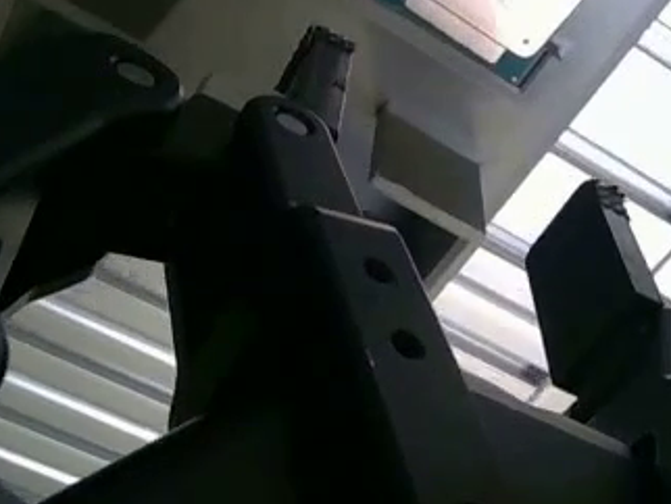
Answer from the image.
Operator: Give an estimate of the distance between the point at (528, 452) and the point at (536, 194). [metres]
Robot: approximately 0.17 m
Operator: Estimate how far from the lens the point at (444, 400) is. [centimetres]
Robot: approximately 7 cm
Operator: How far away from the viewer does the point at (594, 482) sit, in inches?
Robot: approximately 3 in
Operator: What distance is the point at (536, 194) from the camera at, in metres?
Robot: approximately 0.25 m
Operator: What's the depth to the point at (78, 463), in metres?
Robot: approximately 0.33 m
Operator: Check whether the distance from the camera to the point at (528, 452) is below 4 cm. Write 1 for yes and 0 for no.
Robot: 0
